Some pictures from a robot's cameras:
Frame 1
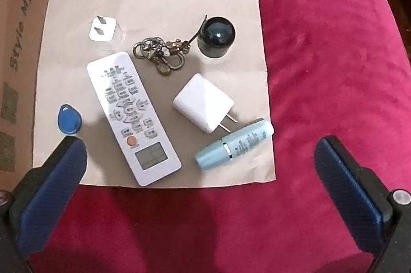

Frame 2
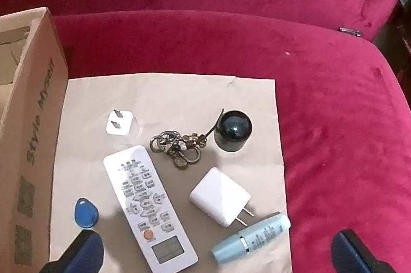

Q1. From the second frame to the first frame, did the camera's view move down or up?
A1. down

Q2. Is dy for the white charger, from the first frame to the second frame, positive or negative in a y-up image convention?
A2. negative

